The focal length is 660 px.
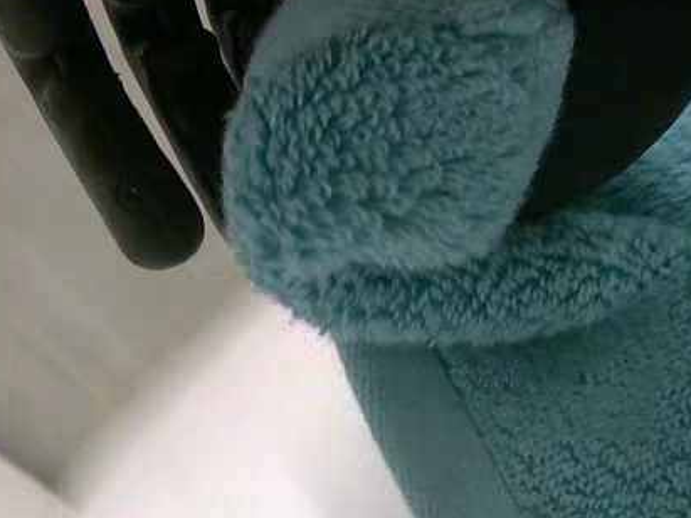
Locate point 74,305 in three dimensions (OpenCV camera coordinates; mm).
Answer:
(-246, 42, 594)

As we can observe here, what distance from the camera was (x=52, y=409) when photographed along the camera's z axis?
2.001 ft

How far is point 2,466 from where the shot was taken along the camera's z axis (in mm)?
559

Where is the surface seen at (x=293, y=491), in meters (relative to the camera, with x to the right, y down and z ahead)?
(-0.030, 0.134, 0.379)

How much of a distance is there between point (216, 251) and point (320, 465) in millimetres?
300

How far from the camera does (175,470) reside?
0.470 metres

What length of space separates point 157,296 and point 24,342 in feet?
0.402

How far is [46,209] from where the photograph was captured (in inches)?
22.24

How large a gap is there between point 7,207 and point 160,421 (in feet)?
0.736

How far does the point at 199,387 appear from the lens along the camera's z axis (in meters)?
0.530

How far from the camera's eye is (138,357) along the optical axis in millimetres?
626

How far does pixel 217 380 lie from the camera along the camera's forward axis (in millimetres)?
520

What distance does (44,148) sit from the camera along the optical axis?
553 mm

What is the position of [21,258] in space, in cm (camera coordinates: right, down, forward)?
(-28.3, -0.1, 56.8)

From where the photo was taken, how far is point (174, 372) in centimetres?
57.2
